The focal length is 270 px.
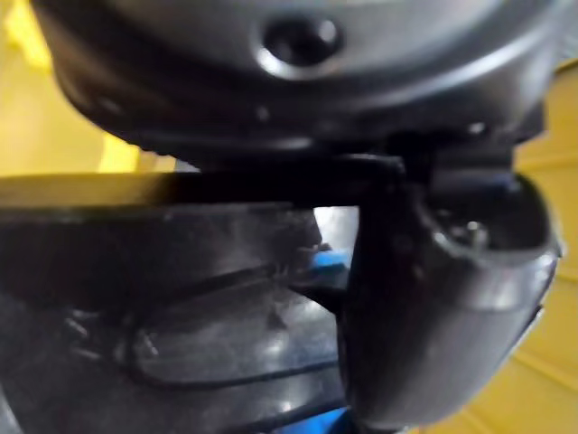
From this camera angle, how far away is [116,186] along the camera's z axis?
0.227 ft

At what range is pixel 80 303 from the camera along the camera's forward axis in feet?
0.250

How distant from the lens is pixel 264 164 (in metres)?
0.063

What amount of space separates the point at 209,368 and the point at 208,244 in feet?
0.154

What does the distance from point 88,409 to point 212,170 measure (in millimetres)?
90

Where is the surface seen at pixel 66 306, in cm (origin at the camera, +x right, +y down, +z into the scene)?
(-6.6, 2.1, 7.5)

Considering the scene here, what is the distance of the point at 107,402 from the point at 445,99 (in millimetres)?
127

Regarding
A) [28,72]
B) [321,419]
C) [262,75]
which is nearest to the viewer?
[262,75]

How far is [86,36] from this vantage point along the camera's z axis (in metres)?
0.041

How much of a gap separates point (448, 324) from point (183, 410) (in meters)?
0.097

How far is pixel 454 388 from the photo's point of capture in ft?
0.194

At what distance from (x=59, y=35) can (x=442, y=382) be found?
95 millimetres

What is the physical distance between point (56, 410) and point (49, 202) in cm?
7.1

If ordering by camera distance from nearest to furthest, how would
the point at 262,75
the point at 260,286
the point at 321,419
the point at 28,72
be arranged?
the point at 262,75 → the point at 260,286 → the point at 321,419 → the point at 28,72

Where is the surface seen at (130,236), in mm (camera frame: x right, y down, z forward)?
(-45, 1, 70)

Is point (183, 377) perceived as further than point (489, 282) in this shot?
Yes

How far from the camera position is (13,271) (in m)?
0.065

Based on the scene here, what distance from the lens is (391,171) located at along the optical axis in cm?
6.2

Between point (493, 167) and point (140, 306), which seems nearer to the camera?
point (493, 167)

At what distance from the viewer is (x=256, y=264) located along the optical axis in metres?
0.084

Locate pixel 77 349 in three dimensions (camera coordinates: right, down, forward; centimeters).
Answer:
(-6.7, 3.5, 8.0)

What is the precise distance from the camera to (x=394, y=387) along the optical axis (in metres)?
0.064

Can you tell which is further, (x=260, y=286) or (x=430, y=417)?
(x=260, y=286)
